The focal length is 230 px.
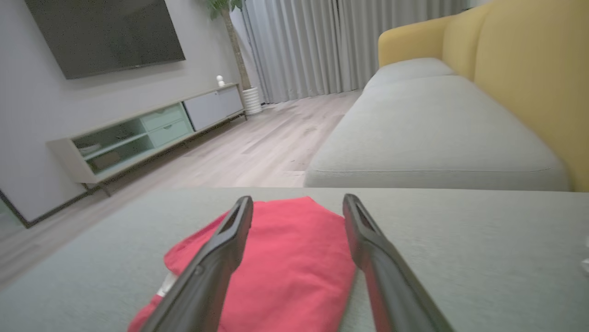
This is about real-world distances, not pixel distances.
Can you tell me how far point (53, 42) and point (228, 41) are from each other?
2.12m

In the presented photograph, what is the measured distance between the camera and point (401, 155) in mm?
520

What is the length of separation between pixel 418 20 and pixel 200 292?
11.892 feet

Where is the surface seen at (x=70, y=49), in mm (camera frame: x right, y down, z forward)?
(-1691, -1014, 1606)

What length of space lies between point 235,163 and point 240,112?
153.8 centimetres

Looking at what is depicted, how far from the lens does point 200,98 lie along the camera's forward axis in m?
2.39

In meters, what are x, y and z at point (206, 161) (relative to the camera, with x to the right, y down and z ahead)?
(-0.763, -0.200, 1.955)

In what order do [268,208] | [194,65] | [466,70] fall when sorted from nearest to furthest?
[268,208] → [466,70] → [194,65]

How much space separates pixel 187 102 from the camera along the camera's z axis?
2.25 meters

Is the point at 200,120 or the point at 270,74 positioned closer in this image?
the point at 200,120

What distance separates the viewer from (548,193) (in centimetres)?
31.1

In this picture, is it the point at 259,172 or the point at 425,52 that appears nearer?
the point at 259,172

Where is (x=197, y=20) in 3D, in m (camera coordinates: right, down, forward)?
(-1.194, -2.017, 2.725)

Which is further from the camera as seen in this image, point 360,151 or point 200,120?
point 200,120

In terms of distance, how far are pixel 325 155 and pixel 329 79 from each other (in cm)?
320.8

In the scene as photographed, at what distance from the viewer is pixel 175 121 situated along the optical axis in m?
2.16

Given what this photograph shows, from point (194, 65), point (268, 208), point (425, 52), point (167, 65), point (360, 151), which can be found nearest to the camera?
point (268, 208)

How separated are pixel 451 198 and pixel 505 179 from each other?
0.638ft

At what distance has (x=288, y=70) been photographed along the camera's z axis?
3585 mm

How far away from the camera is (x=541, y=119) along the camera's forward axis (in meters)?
0.52

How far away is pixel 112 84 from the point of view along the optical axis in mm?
1933

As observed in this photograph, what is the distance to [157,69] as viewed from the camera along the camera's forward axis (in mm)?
2288

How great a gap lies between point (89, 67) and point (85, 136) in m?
0.57
